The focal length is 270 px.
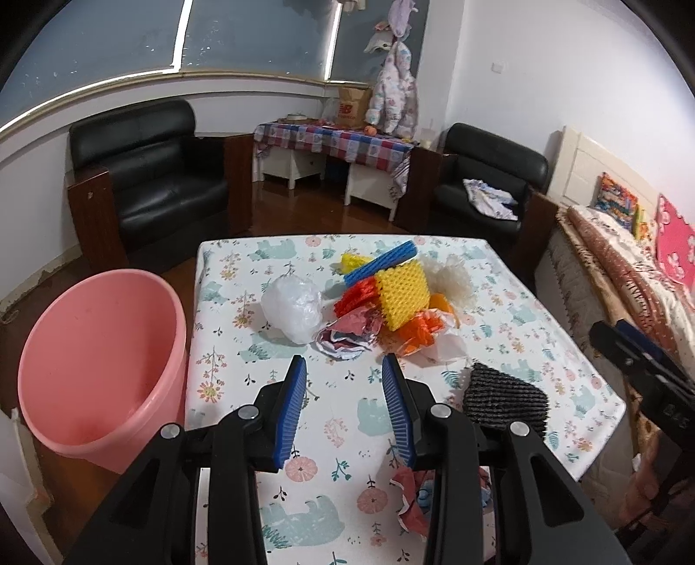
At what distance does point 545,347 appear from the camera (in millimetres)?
295

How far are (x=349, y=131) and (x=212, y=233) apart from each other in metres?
1.156

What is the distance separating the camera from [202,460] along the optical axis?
0.200ft

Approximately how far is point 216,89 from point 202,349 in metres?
1.947

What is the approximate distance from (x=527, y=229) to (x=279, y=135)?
184.3 cm

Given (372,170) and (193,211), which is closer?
(193,211)

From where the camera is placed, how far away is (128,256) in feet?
2.638

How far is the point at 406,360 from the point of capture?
262 millimetres

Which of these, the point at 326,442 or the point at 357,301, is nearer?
the point at 326,442

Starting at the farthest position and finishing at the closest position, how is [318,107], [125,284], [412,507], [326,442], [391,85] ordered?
[318,107] → [391,85] → [125,284] → [326,442] → [412,507]

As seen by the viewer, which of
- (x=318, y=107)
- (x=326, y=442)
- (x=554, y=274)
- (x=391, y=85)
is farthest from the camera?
(x=318, y=107)

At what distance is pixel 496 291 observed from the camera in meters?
0.384

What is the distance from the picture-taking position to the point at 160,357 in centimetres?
26.1

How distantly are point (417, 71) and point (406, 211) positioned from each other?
1.251 meters

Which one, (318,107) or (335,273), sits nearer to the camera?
(335,273)

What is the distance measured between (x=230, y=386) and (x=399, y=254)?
21.4cm

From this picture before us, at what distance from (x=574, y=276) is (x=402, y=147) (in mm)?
1178

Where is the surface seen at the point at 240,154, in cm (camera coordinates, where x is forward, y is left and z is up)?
(106.6, 49.5, 66.0)

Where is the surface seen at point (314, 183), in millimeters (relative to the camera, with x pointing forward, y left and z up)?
(2221, 283, 986)

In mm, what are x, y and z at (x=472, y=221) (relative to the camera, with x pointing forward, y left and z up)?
(1316, -691, 406)

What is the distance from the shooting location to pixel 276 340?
0.259m

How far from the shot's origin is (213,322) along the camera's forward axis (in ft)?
0.829

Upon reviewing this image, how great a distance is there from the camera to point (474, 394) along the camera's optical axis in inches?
8.37
